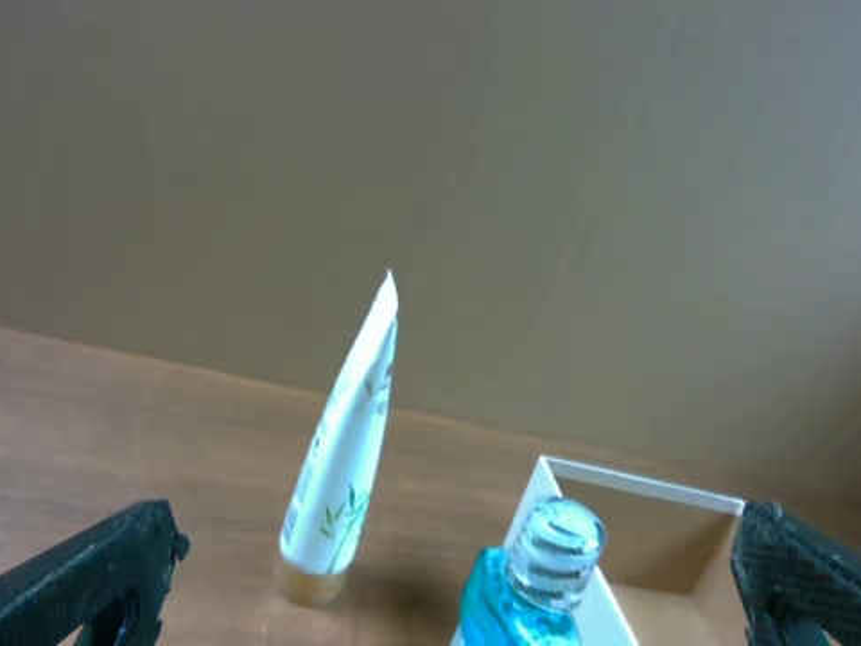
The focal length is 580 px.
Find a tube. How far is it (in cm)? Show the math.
Location: (325, 514)
Opposite edges: (318, 429), (379, 449)
Size in the image = √((379 - 318)² + (449 - 429)²) = 64 px
Real size ≈ 3.8 cm
Depth = focal length × real size / size in the image = 580 × 3.8 / 64 = 34.4 cm
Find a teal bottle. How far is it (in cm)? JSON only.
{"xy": [530, 576], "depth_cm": 22.1}
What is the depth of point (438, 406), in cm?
68.2
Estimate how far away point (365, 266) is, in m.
0.603
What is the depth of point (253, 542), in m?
0.402
